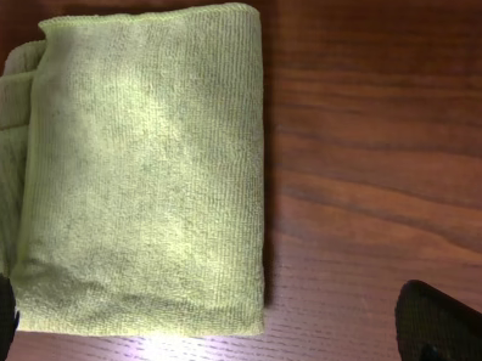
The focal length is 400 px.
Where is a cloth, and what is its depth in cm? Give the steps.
Position in the image: (122, 193)
Edge pixels: (120, 14), (123, 334)
Size in pixels = √((123 - 120)² + (334 - 14)²) = 320 px
Physical size ≈ 16.5 cm
Distance from the camera = focal length · physical size / size in pixels = 400 · 16.5 / 320 = 20.6 cm
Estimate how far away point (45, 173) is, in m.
0.215
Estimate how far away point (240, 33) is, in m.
0.186
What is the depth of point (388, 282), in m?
0.200
